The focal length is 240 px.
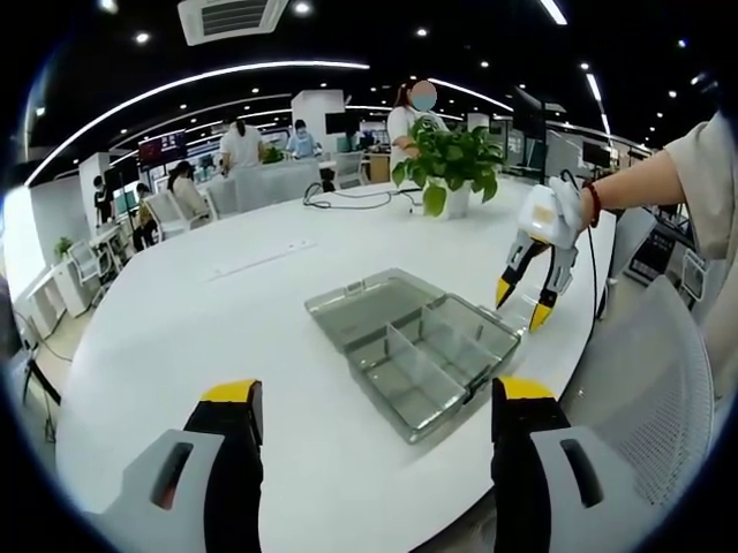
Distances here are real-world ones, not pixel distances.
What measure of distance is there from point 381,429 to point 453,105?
6.52m

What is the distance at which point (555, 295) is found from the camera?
0.26 meters

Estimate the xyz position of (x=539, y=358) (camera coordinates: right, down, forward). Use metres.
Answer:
(0.213, 0.108, 0.250)

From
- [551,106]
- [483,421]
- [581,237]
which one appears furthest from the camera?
[551,106]

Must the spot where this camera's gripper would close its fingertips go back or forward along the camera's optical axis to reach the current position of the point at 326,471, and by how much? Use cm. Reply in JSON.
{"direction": "forward", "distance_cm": 4.4}

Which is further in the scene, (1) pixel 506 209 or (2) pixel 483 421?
(1) pixel 506 209

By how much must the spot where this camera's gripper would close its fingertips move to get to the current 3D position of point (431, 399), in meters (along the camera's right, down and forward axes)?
(0.056, 0.070, 0.109)

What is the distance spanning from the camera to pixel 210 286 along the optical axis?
1.431ft

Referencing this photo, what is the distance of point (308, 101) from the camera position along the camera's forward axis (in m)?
4.38

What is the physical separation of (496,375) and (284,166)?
122.0 cm

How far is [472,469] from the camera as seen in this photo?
15.2 centimetres

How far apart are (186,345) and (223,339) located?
7.3 centimetres

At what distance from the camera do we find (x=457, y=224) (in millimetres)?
685

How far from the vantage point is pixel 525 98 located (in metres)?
1.35

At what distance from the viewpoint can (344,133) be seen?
358.4cm

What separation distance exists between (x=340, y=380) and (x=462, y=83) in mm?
6095

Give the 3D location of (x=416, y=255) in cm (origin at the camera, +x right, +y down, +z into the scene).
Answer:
(8.9, -4.3, 51.2)

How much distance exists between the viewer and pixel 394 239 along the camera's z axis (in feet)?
1.95

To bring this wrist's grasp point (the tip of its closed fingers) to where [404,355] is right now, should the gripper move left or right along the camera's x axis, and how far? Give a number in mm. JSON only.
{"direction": "right", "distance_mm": 28}

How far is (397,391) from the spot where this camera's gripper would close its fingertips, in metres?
0.14

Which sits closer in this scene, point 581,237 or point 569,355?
point 569,355

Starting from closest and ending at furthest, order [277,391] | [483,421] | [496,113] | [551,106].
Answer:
1. [483,421]
2. [277,391]
3. [551,106]
4. [496,113]

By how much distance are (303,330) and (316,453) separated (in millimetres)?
180

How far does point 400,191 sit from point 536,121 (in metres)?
1.56

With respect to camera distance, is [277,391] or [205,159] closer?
[277,391]

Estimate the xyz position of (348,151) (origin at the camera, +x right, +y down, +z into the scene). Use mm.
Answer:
(-427, -2027, 3600)

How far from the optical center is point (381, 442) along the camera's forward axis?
18.7cm
